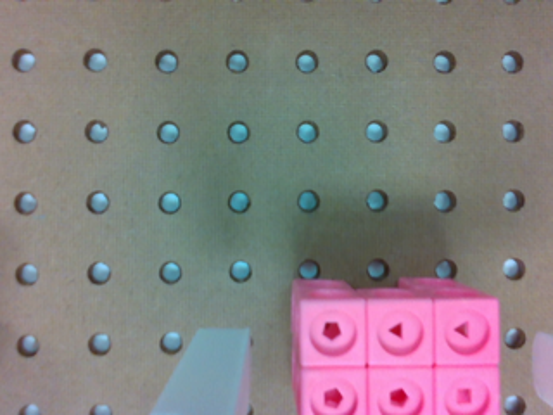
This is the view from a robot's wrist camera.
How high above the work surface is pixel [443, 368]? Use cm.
3.8 centimetres
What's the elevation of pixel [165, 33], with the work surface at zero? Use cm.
0.0 centimetres
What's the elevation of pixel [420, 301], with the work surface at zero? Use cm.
3.7 centimetres
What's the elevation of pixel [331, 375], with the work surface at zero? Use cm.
3.7 centimetres
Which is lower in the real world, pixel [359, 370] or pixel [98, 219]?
pixel [98, 219]
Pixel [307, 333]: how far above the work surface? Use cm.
3.7 centimetres
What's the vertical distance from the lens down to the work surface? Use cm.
18.4 centimetres
